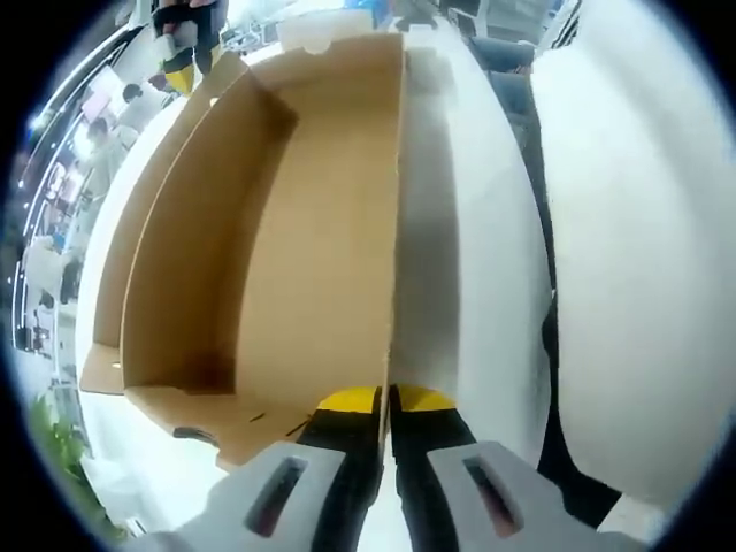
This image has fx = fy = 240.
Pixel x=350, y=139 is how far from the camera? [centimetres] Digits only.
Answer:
20.4
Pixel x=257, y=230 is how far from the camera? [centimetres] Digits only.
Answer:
18.8
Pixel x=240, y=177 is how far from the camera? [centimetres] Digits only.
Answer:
18.7
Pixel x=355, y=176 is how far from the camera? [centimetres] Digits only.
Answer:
19.0
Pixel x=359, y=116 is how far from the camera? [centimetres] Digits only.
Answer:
21.1
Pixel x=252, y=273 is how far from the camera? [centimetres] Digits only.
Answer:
17.8
